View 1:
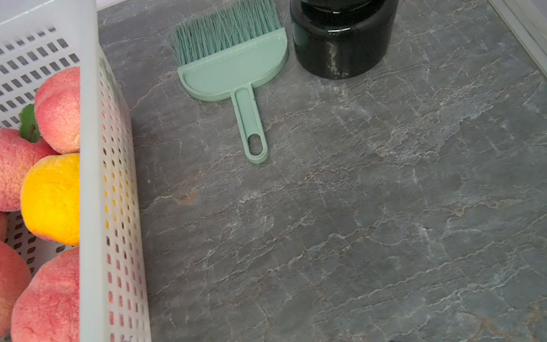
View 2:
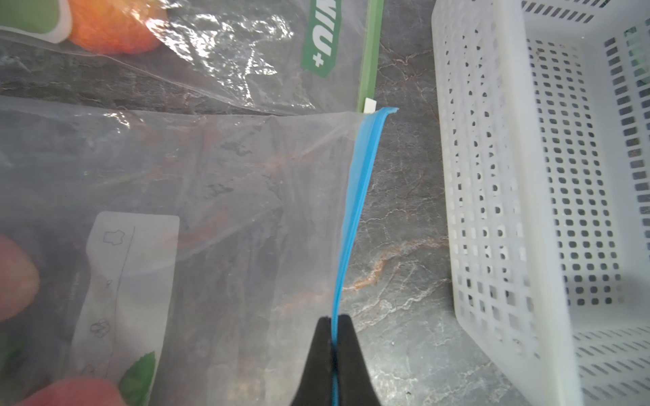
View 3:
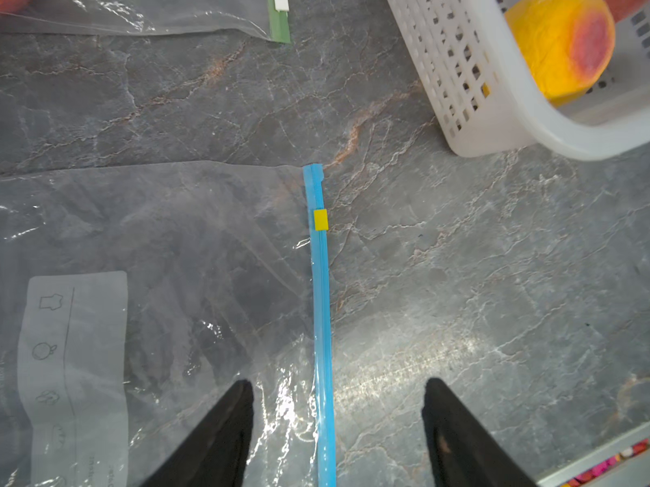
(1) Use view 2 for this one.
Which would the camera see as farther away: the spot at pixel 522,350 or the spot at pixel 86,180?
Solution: spot at pixel 86,180
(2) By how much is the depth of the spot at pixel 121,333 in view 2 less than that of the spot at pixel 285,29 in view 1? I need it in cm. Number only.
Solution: 17.8
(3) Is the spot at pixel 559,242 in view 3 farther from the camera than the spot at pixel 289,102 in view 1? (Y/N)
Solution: N
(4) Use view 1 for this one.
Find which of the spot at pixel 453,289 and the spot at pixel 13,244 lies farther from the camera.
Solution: spot at pixel 13,244
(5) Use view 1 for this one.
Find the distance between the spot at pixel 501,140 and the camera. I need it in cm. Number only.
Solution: 23.3
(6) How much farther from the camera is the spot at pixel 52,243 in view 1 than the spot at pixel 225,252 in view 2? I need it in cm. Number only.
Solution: 8.8
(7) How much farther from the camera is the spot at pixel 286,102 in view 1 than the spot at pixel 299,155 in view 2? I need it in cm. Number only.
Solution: 10.0
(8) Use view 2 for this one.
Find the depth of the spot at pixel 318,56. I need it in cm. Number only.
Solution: 17.0
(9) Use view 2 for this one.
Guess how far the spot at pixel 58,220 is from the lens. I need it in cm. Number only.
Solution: 15.1
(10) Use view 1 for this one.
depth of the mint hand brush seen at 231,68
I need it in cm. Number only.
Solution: 30.7
